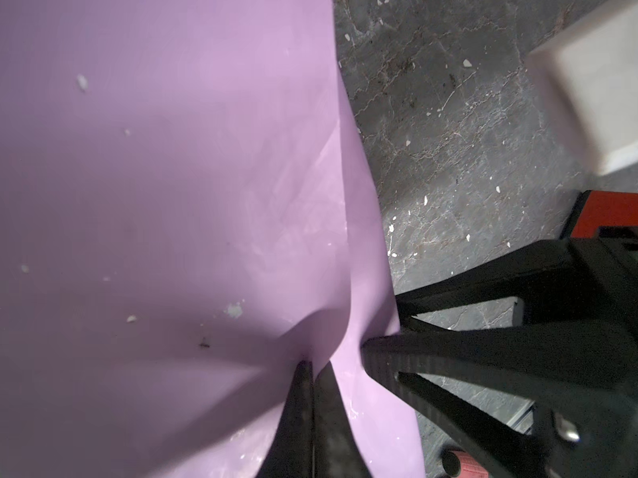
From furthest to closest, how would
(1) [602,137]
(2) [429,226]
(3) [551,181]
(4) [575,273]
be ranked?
(3) [551,181] → (2) [429,226] → (4) [575,273] → (1) [602,137]

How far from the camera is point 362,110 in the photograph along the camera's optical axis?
0.17 meters

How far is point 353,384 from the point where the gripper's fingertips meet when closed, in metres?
0.03

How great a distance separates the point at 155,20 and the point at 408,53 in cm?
17.9

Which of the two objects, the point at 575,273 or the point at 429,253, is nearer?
the point at 575,273

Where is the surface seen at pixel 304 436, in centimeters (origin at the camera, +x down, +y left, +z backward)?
(4.3, 0.3, -6.4)

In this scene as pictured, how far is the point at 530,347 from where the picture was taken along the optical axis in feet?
0.26

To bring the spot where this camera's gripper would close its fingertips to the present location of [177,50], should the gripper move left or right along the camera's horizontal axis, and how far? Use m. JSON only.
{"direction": "left", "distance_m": 0.026}

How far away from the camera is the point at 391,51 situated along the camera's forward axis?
0.17 metres

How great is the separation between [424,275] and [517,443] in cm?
13.5

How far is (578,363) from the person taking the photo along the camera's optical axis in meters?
0.07

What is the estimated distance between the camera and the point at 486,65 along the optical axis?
0.692ft

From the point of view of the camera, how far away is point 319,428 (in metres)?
0.07

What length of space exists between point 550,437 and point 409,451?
7.8 cm

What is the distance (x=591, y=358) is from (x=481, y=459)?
54 mm

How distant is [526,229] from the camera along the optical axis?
10.77 inches

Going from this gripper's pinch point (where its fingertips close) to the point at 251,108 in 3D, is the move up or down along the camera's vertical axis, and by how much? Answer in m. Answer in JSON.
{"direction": "up", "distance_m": 0.075}

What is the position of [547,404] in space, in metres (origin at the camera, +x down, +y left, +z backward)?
(0.041, -0.061, -0.075)

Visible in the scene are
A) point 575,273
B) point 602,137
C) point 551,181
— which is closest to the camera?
point 602,137

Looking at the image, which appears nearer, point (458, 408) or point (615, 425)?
point (615, 425)

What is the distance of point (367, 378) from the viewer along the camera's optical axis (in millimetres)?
122

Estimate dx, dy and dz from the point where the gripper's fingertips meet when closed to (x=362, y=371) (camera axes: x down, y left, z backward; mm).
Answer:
(8, -21, -24)

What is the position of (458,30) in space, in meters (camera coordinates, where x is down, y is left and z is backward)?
(-0.145, -0.103, -0.194)

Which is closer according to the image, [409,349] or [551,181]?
[409,349]

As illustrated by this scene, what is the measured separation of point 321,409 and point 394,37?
20.2 cm

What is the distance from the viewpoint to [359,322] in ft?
0.37

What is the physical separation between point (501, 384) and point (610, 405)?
2.2 centimetres
